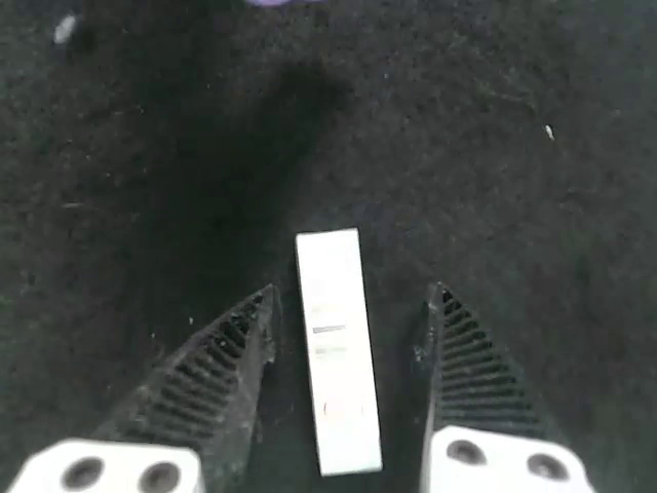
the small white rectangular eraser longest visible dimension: 6.3 centimetres
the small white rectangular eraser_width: 1.7 centimetres
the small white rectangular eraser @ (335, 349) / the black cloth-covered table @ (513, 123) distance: 9.2 centimetres
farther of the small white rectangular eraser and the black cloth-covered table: The black cloth-covered table
